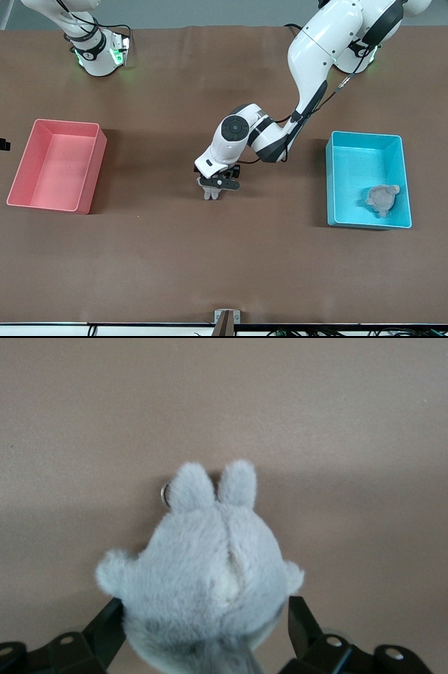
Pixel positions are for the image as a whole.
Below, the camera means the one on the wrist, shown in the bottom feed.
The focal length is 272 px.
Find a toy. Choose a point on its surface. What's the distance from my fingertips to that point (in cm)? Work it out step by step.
Where the fingertips would meet: at (208, 611), depth ≈ 16.4 cm
Toy: at (206, 579), depth ≈ 12.3 cm
Forward = object depth - fingertip depth = 12.3 - 16.4 = -4.1 cm
Right of the fingertips ≈ 0.1 cm
Down from the fingertips ≈ -3.0 cm
Straight-line distance = √(forward² + right² + down²) = √((-4.1)² + 0.1² + (-3.0)²) = 5.1 cm
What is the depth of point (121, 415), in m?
0.160
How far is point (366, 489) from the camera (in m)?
0.198
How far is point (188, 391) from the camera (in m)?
0.167
